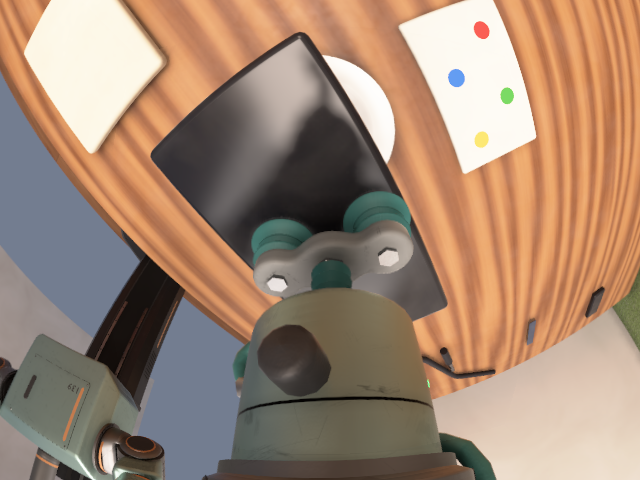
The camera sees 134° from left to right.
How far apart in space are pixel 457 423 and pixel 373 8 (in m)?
1.215

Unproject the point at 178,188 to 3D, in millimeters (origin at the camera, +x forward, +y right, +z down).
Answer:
(117, -68, -25)

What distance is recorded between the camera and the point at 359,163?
11.0cm

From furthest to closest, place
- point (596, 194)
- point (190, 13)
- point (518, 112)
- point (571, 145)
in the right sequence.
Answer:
1. point (596, 194)
2. point (571, 145)
3. point (518, 112)
4. point (190, 13)

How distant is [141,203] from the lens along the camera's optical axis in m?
0.345

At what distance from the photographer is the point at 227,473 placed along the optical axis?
36mm

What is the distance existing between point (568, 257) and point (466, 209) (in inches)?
13.00

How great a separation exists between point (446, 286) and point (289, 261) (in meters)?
0.412

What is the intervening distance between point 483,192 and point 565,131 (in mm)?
175

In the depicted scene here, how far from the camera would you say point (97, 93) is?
22.4 cm

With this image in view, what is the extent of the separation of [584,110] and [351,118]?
434mm

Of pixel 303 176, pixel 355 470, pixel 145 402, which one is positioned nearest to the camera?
pixel 355 470

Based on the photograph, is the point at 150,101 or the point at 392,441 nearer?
the point at 392,441

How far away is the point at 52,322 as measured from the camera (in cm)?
176.8

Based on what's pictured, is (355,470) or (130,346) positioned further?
(130,346)

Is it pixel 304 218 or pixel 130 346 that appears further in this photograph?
pixel 130 346

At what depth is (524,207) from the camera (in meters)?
0.343

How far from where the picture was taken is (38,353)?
36.3 cm

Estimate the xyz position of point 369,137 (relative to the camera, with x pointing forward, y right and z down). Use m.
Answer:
(0.105, 0.020, -0.042)

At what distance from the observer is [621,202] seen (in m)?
0.319

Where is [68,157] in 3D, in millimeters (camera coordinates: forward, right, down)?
(289, -401, -132)

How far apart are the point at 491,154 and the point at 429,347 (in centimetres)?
45.2

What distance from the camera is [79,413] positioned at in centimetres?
32.2
